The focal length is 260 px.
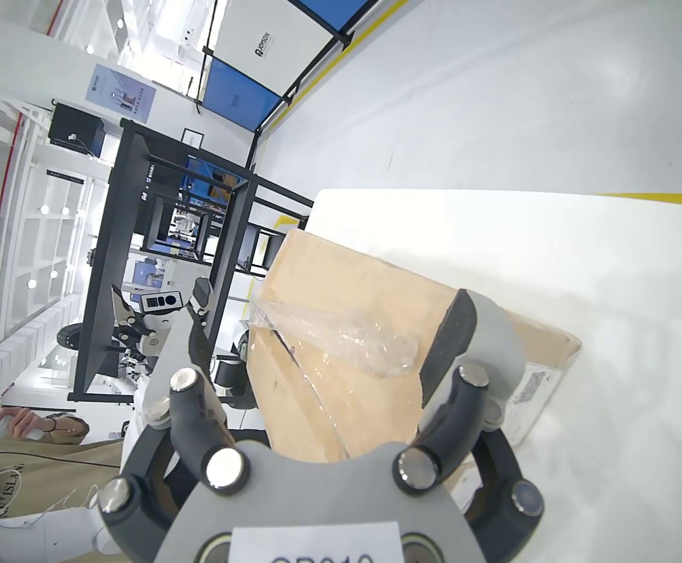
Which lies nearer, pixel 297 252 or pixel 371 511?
pixel 371 511

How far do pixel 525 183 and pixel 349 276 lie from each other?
955mm

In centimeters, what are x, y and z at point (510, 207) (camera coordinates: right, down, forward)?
(19.9, -8.3, 27.2)

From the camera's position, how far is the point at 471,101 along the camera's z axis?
41.83 inches

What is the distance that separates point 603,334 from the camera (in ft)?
0.63

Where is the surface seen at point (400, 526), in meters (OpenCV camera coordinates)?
(0.014, 0.048, 0.050)

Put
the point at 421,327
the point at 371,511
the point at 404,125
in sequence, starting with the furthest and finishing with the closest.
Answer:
the point at 404,125 → the point at 421,327 → the point at 371,511

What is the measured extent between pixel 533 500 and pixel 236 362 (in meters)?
1.57

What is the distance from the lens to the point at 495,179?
0.92 meters

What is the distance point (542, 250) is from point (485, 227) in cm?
6.7

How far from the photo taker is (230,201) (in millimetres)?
1034

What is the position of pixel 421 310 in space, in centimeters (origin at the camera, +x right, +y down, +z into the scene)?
(5.2, 1.6, 14.6)

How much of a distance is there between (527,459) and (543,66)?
1.28 metres

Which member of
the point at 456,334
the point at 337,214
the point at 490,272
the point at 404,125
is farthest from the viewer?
the point at 404,125

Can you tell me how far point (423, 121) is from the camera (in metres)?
1.28

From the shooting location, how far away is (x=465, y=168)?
1026mm

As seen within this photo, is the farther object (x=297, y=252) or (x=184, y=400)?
(x=297, y=252)

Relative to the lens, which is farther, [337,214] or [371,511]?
[337,214]

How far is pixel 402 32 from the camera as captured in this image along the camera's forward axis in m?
1.57

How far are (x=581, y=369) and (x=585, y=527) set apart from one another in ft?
0.40

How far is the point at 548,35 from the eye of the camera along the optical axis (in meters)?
0.82

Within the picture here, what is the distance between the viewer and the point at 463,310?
0.09 meters

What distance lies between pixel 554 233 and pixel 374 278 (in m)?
0.20
